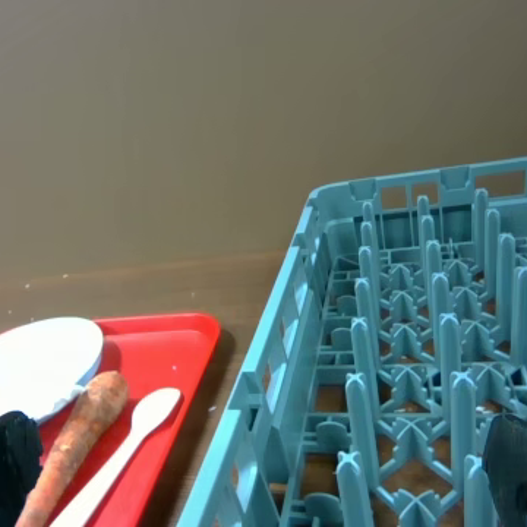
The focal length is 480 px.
1. Someone who gets it right says the carrot at 76,441 is on which side of the gripper in the camera view, left or right?
left
2. To keep the part of the rack at 499,352 in view, which half of the photo should you cover, the left or right?
left
